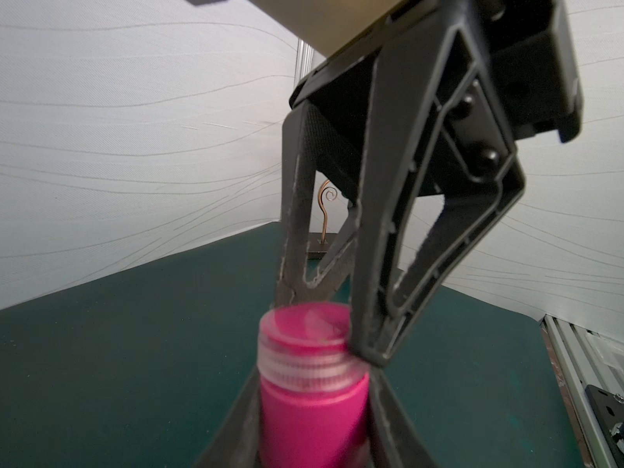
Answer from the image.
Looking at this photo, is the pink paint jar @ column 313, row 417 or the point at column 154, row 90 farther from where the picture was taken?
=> I think the point at column 154, row 90.
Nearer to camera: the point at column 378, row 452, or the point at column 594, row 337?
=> The point at column 378, row 452.
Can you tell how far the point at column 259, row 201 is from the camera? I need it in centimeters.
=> 78.5 cm, roughly.
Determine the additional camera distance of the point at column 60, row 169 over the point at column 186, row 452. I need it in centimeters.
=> Just about 13.4 cm.
